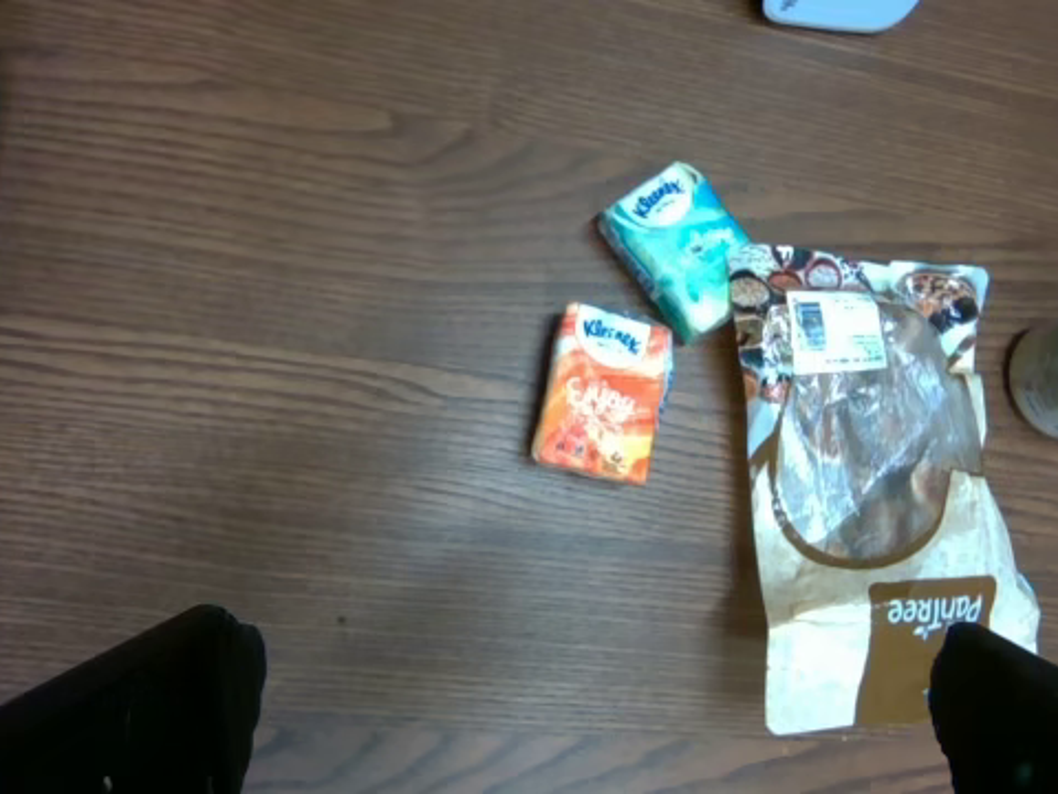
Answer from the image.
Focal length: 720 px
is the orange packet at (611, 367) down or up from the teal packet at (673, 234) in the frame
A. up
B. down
B
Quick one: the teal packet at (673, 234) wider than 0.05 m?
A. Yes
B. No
A
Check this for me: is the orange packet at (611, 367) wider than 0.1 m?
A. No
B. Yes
A
